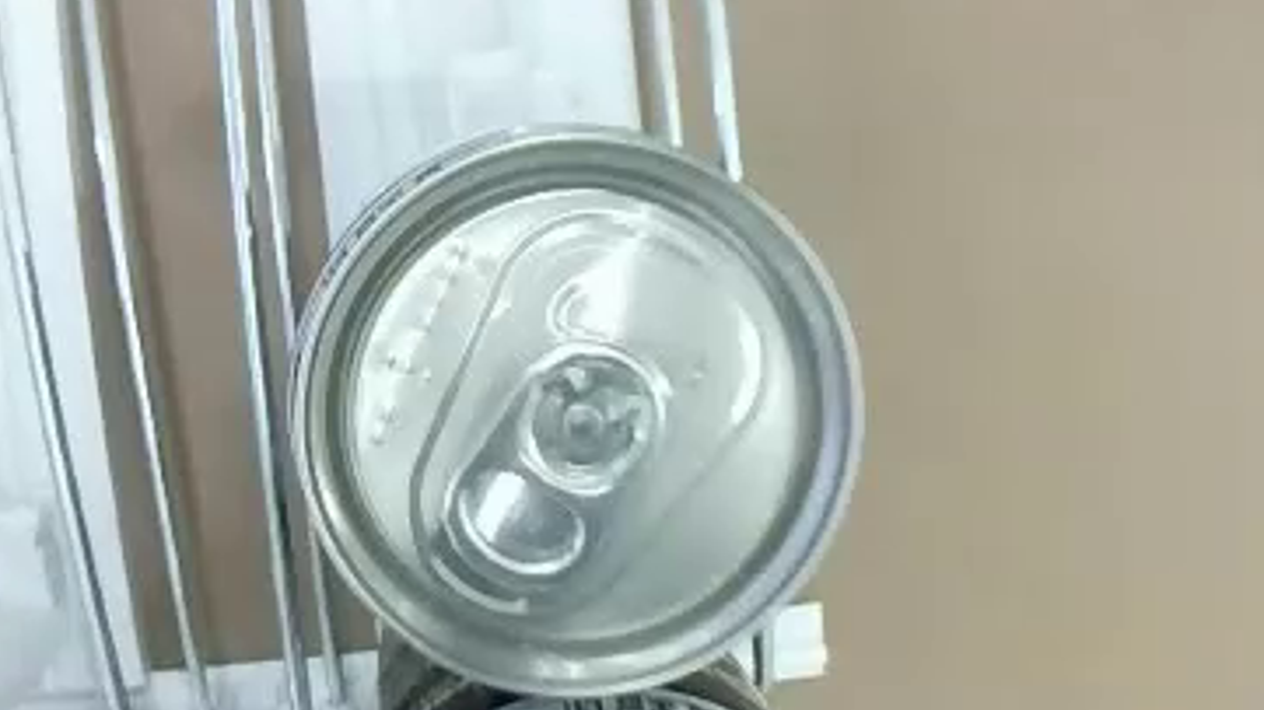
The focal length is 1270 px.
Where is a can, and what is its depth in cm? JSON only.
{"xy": [579, 407], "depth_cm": 11.9}
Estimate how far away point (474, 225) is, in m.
0.117
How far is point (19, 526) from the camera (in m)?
0.258
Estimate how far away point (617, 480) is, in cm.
12.0
